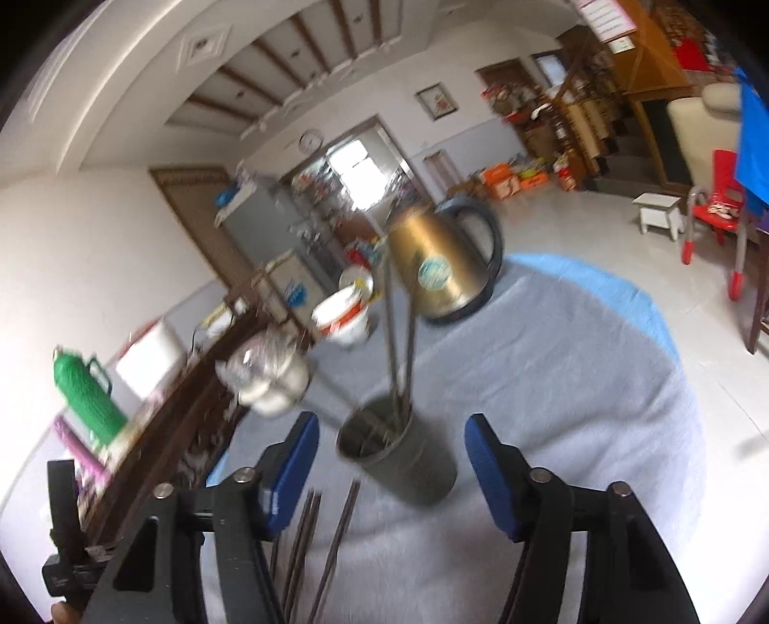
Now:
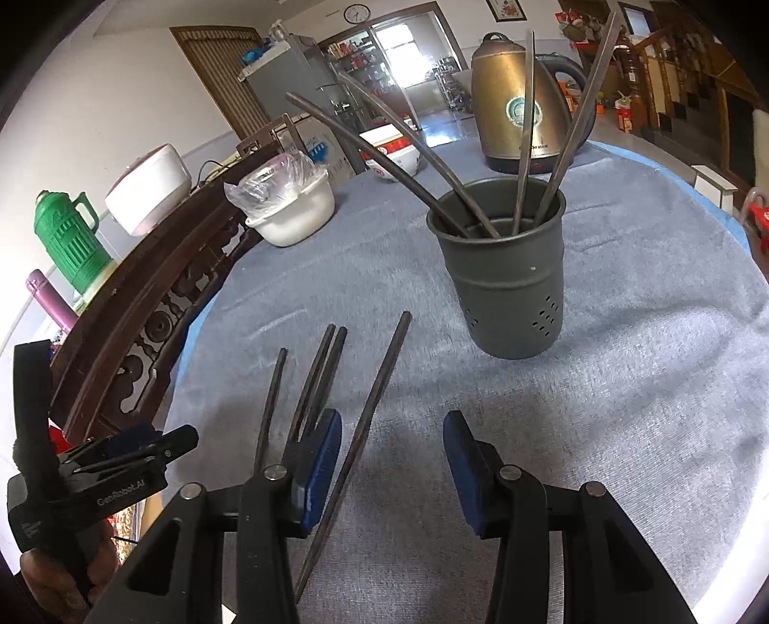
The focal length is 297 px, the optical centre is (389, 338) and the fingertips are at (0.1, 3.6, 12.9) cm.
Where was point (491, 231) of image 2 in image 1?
[382, 435]
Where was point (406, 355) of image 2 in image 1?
[359, 508]
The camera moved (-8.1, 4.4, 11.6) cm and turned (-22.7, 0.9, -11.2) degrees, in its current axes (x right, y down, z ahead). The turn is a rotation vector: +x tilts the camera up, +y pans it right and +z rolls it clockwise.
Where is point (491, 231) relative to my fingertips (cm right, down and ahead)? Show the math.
In image 1: (382, 435)
Lens distortion: too large to triangulate
Estimated depth ≈ 17.4 cm
Right of the camera ≈ 6.6 cm
Down from the camera ≈ -6.9 cm
Offset = (right, down, depth) - fingertips = (6.6, -6.9, 17.4) - (0.1, 3.6, 12.9) = (6.5, -10.5, 4.5) cm
Would closing now pinch that exact spot? no
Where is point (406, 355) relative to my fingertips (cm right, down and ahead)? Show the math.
In image 1: (359, 508)
Lens distortion: too large to triangulate
Estimated depth ≈ 23.5 cm
Right of the camera = (x - centre x) · depth / focal length = (406 - 389) · 23.5 / 297 = 1.3 cm
Down from the camera = (y - centre y) · depth / focal length = (355 - 338) · 23.5 / 297 = 1.3 cm
Offset = (right, down, depth) - fingertips = (1.3, 1.3, 23.5) - (0.1, 3.6, 12.9) = (1.2, -2.3, 10.6) cm
Would closing now pinch that exact spot? no
